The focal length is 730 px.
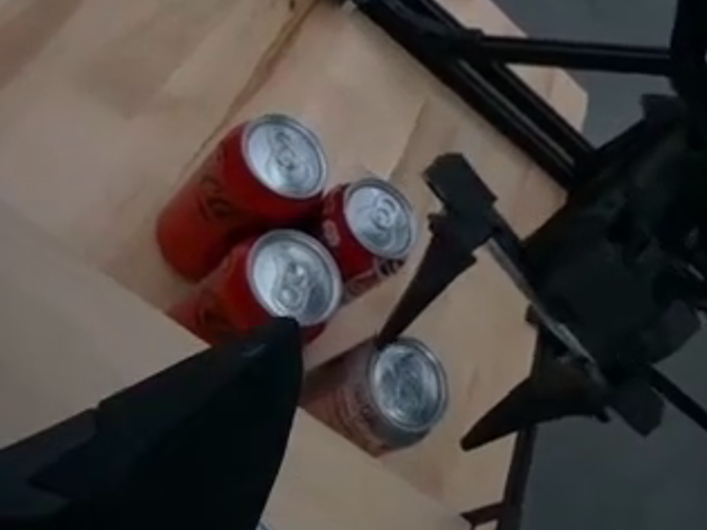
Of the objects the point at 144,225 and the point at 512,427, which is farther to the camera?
the point at 144,225

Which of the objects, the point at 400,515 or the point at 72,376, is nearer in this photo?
the point at 72,376

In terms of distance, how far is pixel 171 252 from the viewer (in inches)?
19.33

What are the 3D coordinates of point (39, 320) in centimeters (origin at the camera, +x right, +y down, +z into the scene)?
(-11.5, 2.0, 29.8)

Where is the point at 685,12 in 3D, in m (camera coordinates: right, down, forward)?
(0.172, -0.132, 0.348)

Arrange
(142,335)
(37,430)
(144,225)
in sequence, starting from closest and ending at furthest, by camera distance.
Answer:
(37,430) < (142,335) < (144,225)

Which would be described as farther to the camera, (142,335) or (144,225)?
(144,225)

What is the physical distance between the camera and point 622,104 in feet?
8.471

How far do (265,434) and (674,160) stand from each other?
32.2 cm

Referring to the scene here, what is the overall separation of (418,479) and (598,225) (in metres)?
0.258

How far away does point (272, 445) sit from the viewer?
100 mm

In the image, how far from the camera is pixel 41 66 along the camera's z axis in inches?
19.90

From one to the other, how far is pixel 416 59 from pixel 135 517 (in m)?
0.698

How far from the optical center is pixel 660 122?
38.3 cm

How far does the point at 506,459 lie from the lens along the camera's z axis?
1.918 ft

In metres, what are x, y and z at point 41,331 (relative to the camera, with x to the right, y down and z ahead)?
(-0.113, 0.024, 0.297)

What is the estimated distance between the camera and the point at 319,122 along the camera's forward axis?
0.621 meters

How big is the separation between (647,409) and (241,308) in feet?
0.715

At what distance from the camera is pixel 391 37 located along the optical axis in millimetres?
717

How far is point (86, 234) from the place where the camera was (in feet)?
1.566

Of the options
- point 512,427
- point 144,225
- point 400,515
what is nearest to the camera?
point 400,515

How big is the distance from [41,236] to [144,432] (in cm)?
25.8

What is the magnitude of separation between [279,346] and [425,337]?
0.496 meters
